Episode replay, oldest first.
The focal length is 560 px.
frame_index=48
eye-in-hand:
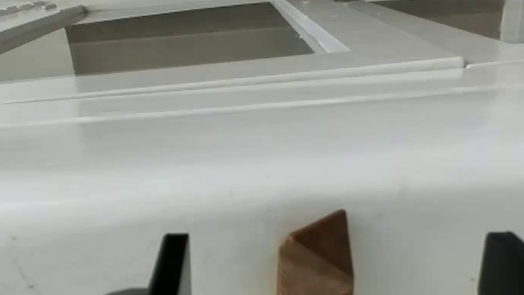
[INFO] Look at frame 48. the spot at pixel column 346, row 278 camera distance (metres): 0.163
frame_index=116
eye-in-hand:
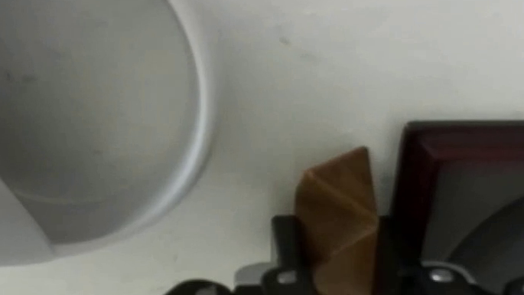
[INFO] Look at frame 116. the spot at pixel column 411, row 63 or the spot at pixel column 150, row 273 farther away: spot at pixel column 150, row 273
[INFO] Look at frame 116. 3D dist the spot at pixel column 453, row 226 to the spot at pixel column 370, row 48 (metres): 0.058
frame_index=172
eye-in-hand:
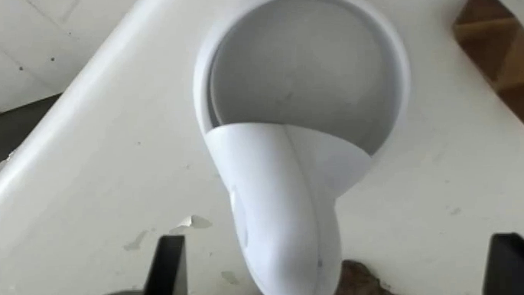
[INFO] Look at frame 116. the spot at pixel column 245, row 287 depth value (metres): 0.131
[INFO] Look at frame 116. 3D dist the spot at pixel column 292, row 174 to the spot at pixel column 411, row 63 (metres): 0.046
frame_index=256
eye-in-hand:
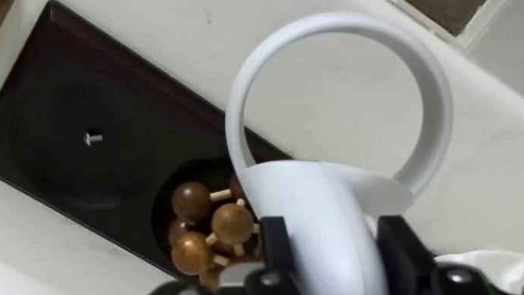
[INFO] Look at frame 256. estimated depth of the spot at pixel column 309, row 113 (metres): 0.331
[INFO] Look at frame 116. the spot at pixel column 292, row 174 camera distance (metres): 0.170
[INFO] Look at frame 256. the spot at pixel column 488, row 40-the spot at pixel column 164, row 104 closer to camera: spot at pixel column 164, row 104
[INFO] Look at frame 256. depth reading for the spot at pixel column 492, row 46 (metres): 1.354
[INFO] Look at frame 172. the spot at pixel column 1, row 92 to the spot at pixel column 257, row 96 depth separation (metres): 1.347
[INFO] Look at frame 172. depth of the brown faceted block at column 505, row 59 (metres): 0.239
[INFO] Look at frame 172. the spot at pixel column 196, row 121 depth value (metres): 0.268
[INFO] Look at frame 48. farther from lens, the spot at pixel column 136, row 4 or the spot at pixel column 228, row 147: spot at pixel column 136, row 4
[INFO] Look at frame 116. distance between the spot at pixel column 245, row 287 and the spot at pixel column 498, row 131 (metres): 0.085
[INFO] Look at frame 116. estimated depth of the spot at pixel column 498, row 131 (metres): 0.161
